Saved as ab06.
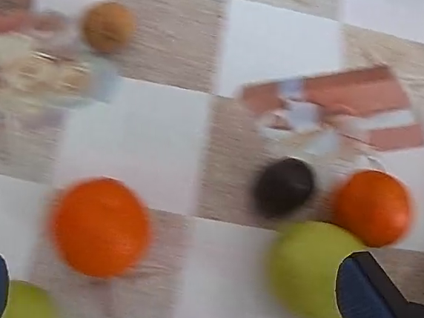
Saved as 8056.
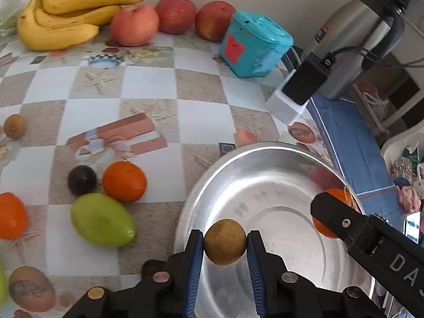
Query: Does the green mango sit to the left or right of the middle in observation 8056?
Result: Left
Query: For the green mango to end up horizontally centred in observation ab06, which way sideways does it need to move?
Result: Left
